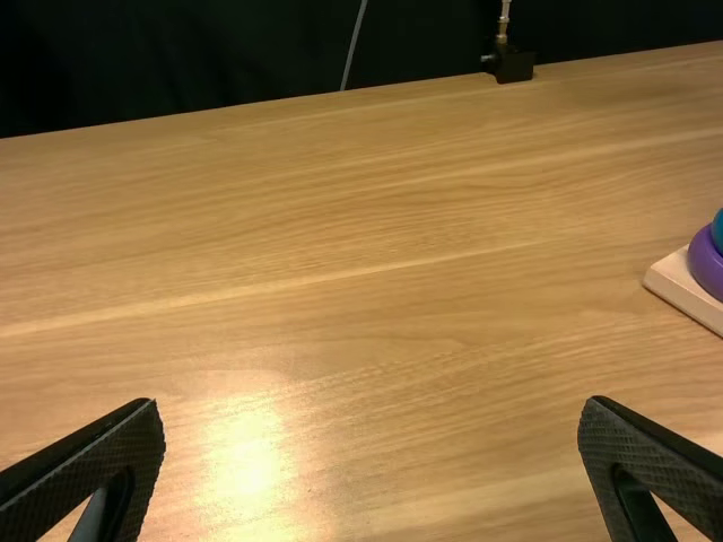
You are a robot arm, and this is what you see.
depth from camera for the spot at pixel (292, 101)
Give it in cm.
56.1

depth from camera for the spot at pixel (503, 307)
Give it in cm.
28.0

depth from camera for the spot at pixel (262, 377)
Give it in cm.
25.4

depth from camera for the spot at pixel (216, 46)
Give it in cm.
64.6

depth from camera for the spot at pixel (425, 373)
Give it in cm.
24.8

